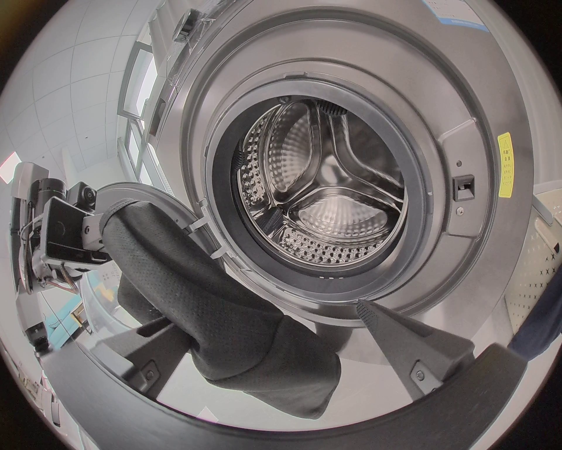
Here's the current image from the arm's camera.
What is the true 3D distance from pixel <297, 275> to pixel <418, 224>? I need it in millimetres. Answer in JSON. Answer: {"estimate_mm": 237}
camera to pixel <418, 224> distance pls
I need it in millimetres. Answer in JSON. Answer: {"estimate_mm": 112}
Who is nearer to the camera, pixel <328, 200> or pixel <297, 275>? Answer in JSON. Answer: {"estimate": "pixel <297, 275>"}
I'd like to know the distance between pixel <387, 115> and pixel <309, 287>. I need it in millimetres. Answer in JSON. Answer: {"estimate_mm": 271}
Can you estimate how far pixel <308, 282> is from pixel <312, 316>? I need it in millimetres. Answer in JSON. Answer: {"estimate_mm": 80}
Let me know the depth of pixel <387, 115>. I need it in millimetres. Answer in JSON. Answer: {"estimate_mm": 86}
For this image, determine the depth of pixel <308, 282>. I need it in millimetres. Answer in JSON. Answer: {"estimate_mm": 280}
